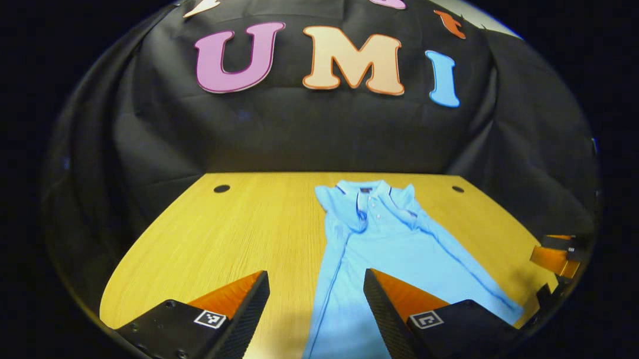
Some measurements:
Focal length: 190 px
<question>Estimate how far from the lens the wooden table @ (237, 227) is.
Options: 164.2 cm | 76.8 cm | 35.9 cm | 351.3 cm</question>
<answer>35.9 cm</answer>
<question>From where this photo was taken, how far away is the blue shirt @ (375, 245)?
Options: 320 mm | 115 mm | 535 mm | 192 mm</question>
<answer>320 mm</answer>
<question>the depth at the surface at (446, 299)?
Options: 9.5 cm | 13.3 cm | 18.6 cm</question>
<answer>18.6 cm</answer>
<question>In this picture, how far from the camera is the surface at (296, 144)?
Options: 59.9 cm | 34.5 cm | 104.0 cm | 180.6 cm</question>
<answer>59.9 cm</answer>
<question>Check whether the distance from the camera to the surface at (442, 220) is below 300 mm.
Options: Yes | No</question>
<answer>No</answer>
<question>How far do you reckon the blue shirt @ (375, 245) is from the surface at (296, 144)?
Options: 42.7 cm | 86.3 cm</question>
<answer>42.7 cm</answer>
